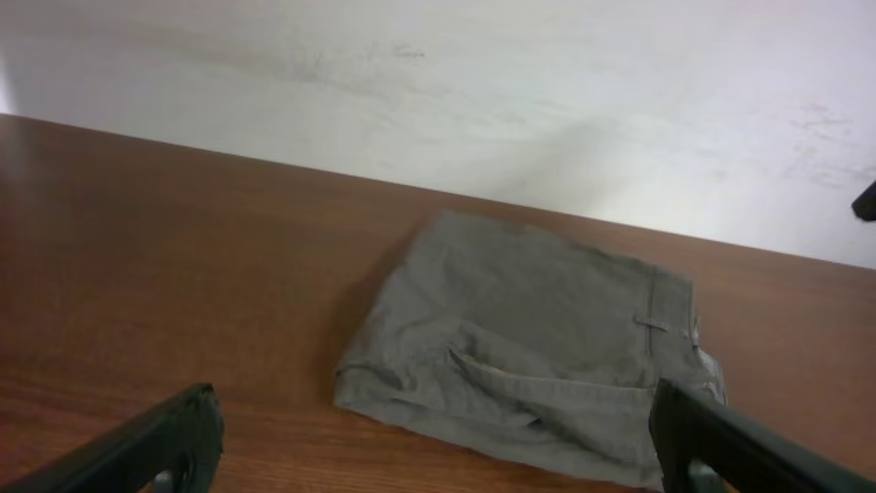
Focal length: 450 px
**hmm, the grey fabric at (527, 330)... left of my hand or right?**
For the grey fabric at (527, 330), it's right.

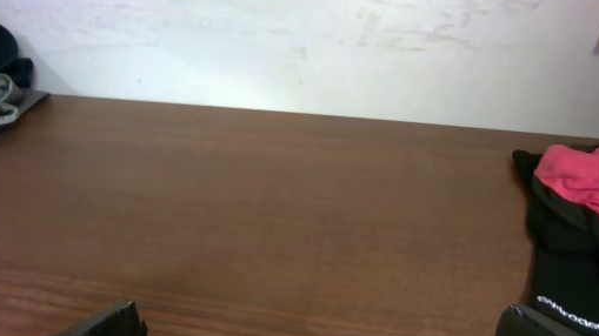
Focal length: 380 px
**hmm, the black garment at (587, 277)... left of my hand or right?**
For the black garment at (587, 277), it's right.

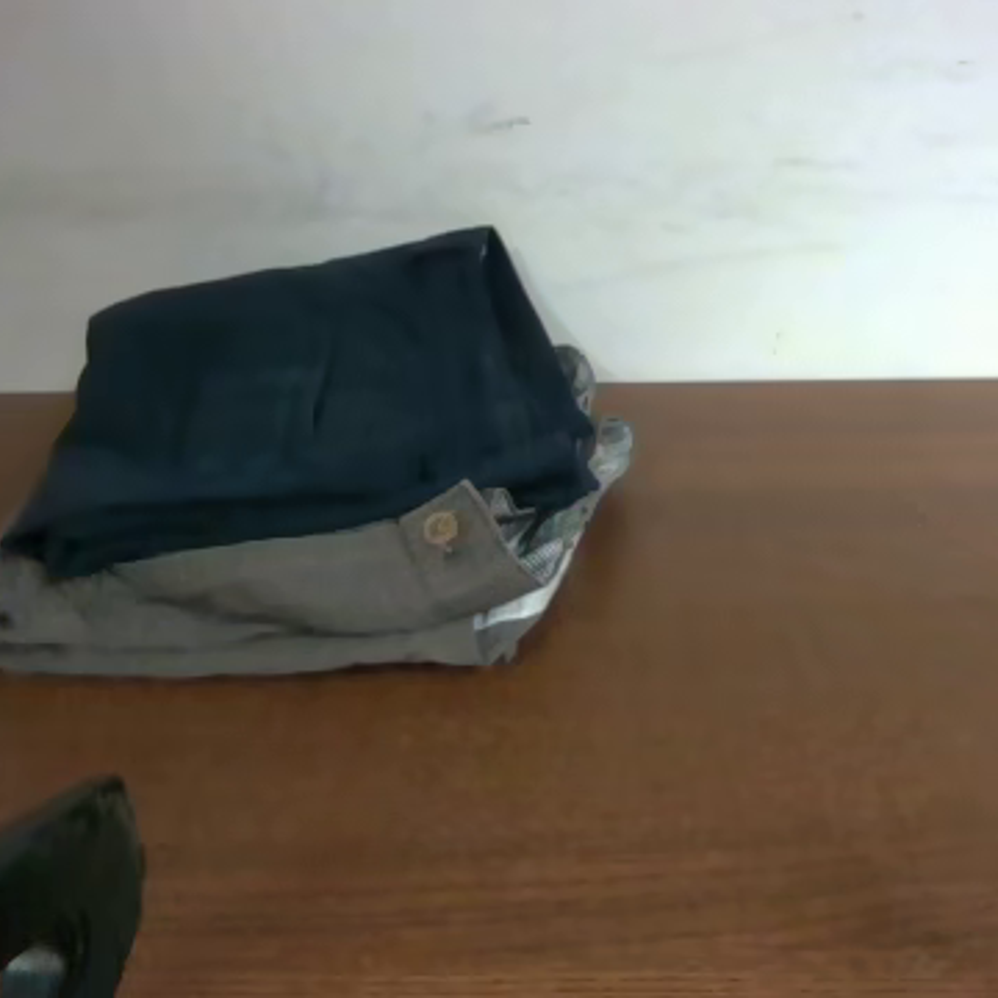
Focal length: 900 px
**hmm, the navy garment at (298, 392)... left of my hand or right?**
For the navy garment at (298, 392), it's left.

